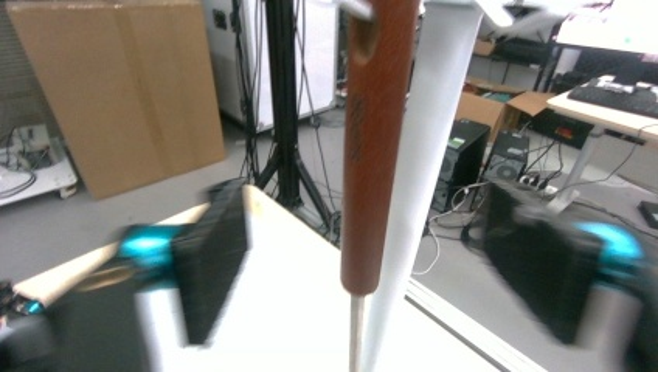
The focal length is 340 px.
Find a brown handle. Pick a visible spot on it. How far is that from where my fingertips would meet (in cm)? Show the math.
Where the fingertips would meet: at (356, 205), depth ≈ 11.2 cm
Brown handle: at (380, 39), depth ≈ 8.7 cm
Ahead = object depth − fingertip depth = 8.7 − 11.2 = -2.5 cm
Right of the fingertips ≈ 0.4 cm
Down from the fingertips ≈ -4.4 cm
Distance = √(ahead² + right² + down²) = √((-2.5)² + 0.4² + (-4.4)²) = 5.1 cm
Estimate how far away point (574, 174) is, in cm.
155.8
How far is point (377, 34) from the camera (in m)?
0.086
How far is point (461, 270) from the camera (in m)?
1.407
